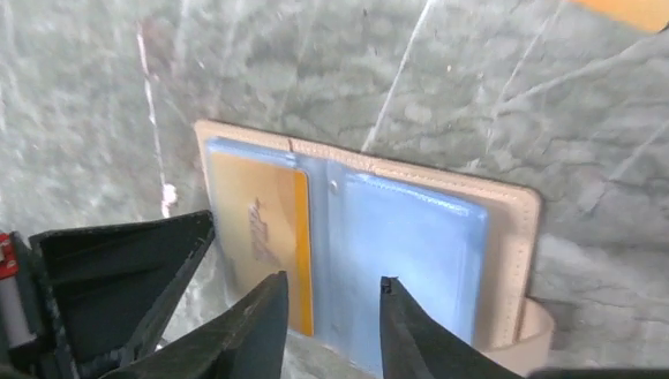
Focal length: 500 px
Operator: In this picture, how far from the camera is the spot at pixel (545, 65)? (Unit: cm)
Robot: 14.3 cm
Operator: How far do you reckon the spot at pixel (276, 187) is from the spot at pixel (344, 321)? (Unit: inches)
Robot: 2.7 in
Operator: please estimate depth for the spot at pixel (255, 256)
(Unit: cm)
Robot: 24.5 cm
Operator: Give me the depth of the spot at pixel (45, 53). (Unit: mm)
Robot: 312 mm
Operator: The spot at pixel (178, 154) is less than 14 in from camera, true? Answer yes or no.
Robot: yes
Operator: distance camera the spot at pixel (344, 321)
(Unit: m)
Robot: 0.223 m
